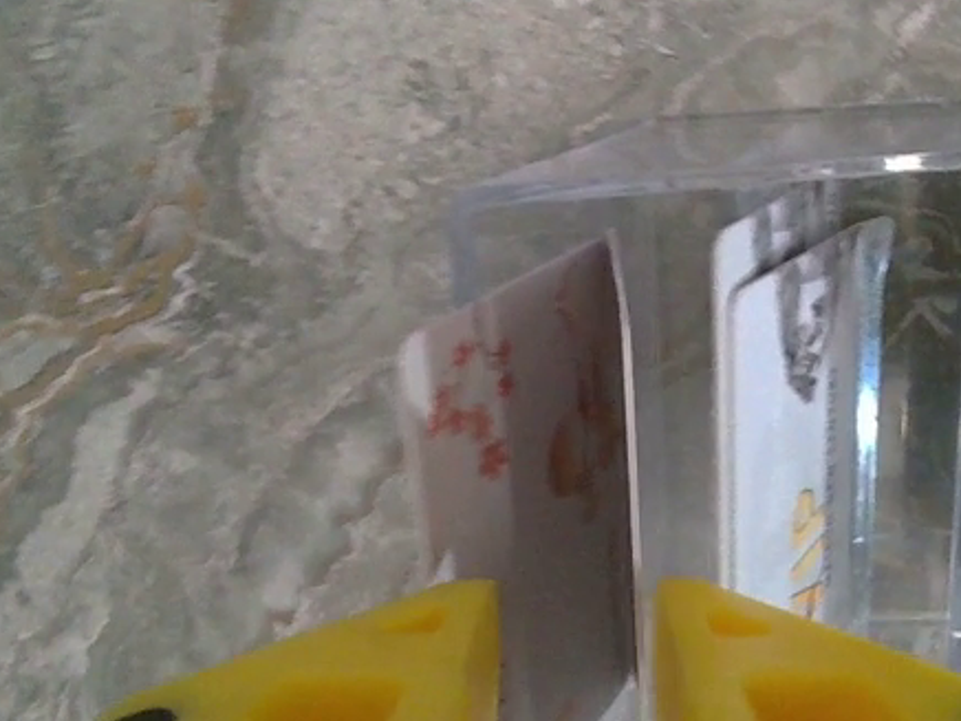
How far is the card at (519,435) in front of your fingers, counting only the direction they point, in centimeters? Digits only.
1.8
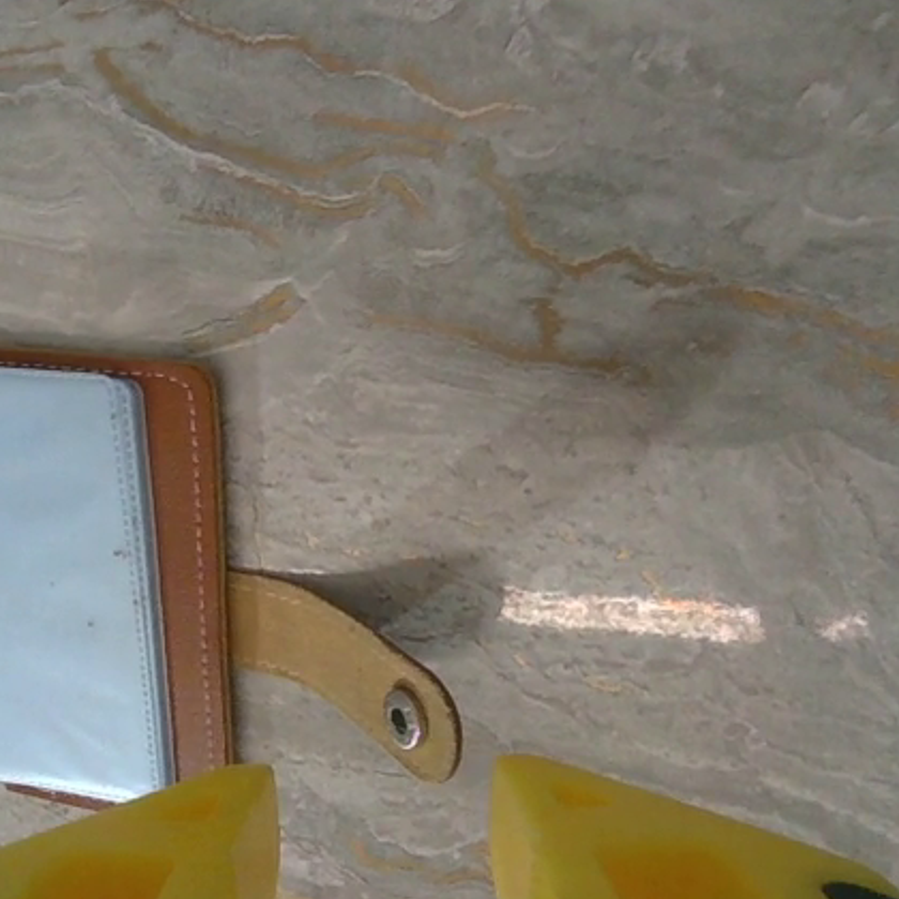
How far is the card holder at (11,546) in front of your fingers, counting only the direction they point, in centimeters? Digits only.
7.3
